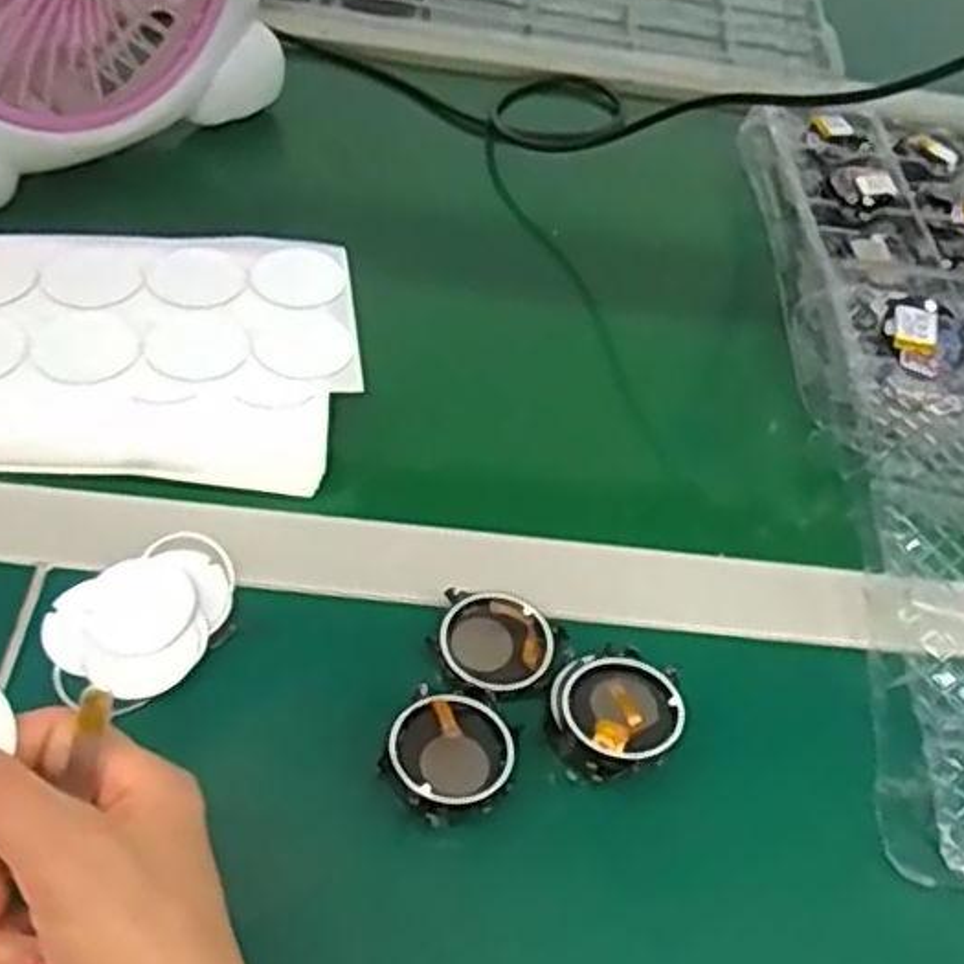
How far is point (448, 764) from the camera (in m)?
0.385
